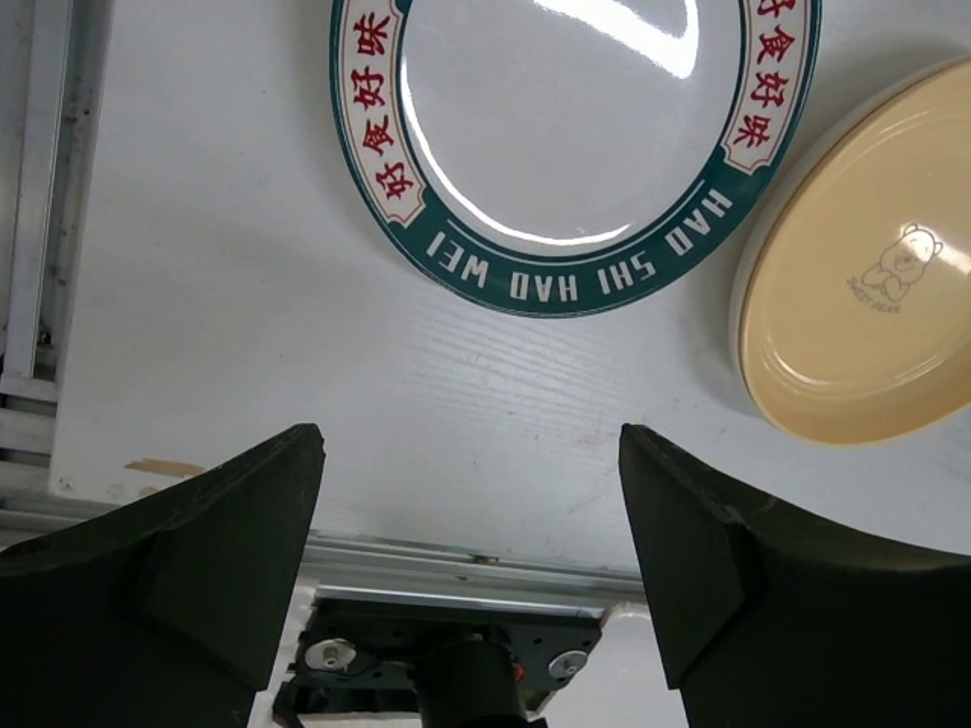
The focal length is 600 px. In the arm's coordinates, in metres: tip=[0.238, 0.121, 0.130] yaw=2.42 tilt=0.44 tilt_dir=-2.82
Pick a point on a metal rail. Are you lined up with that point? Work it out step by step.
Metal rail: pixel (31, 273)
Going straight down, the gripper lands at: (409, 276)
Error right in the image ≈ -0.146 m
Error up in the image ≈ 0.009 m
Image right, in the arm's axes = (cos(yaw), sin(yaw)) = (cos(2.42), sin(2.42)) = (-0.751, 0.661)
Image up, in the arm's axes = (-sin(yaw), cos(yaw)) = (-0.661, -0.751)
Move = error right · image right + error up · image up = -0.146 · (-0.751, 0.661) + 0.009 · (-0.661, -0.751) = (0.104, -0.103) m
Goal = tip + move = (0.238, 0.121) + (0.104, -0.103) = (0.342, 0.018) m
Distance to move = √(0.104² + (-0.103)²) = 0.146 m
Lined up (within 0.02 m)? 0.146 ≥ 0.02, so no
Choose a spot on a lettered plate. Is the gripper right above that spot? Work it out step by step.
Lettered plate: pixel (577, 137)
Going straight down, the gripper lands at: (409, 276)
Error right in the image ≈ 0.068 m
Error up in the image ≈ 0.054 m
Image right, in the arm's axes = (cos(yaw), sin(yaw)) = (cos(2.42), sin(2.42)) = (-0.751, 0.661)
Image up, in the arm's axes = (-sin(yaw), cos(yaw)) = (-0.661, -0.751)
Move = error right · image right + error up · image up = 0.068 · (-0.751, 0.661) + 0.054 · (-0.661, -0.751) = (-0.087, 0.004) m
Goal = tip + move = (0.238, 0.121) + (-0.087, 0.004) = (0.151, 0.125) m
Distance to move = √((-0.087)² + 0.004²) = 0.087 m
Lined up (within 0.02 m)? 0.087 ≥ 0.02, so no
